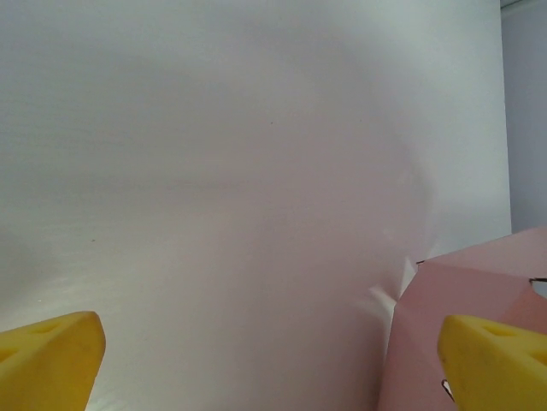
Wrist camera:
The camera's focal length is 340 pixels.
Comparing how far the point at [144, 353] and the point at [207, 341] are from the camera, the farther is the point at [207, 341].
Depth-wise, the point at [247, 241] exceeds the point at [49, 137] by 5.9 centimetres.
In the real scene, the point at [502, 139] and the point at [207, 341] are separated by 63.8 centimetres, point to point.
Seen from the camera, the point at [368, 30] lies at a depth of 26.8 centimetres.
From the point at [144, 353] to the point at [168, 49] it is 12.8 centimetres.
